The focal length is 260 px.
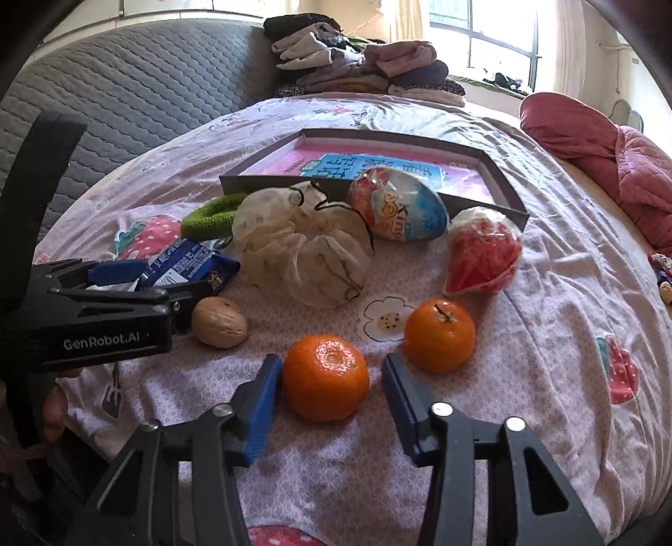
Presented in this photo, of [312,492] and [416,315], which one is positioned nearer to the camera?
[312,492]

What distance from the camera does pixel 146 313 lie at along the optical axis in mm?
87

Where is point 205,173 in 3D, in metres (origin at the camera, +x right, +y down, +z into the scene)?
(-0.191, -0.179, 0.319)

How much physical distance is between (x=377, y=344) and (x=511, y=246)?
9.6 centimetres

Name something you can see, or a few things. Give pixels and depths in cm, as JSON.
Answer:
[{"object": "tangerine", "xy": [326, 378], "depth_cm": 10.0}]

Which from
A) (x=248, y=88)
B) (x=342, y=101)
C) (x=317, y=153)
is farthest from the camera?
(x=248, y=88)

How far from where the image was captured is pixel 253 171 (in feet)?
0.928

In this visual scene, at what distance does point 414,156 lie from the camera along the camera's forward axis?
33.2 cm

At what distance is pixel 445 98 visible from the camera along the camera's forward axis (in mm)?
874

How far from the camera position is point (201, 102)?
0.689m

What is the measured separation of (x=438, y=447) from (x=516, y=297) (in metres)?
0.137

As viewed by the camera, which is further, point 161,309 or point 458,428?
point 161,309

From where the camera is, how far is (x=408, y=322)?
0.130 meters

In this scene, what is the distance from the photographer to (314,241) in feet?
0.481

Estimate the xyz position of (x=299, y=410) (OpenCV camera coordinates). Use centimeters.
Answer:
(-1.5, 5.0, 10.3)

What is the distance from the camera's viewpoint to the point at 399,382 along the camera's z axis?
0.091 meters

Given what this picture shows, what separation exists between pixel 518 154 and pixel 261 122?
0.620 metres

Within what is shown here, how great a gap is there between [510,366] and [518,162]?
18.11 inches
